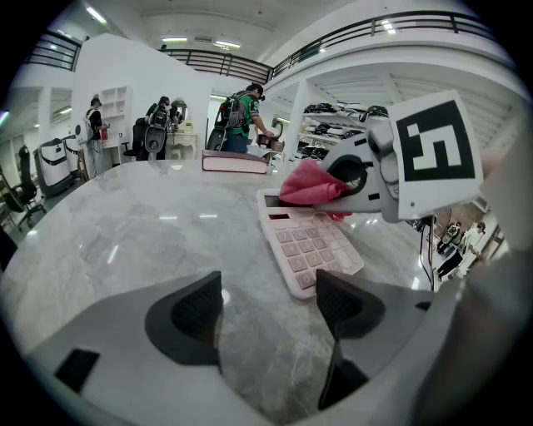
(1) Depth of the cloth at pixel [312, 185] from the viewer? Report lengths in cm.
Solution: Around 15.7 centimeters.
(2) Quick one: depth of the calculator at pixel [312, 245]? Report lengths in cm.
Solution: The depth is 14.1 centimeters.
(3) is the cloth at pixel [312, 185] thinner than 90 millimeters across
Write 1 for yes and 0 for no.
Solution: 1
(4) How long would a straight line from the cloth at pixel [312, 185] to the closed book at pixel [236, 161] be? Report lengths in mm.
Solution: 305 millimeters or so.
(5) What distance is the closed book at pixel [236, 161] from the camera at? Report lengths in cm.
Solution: It's about 38.2 centimeters away.
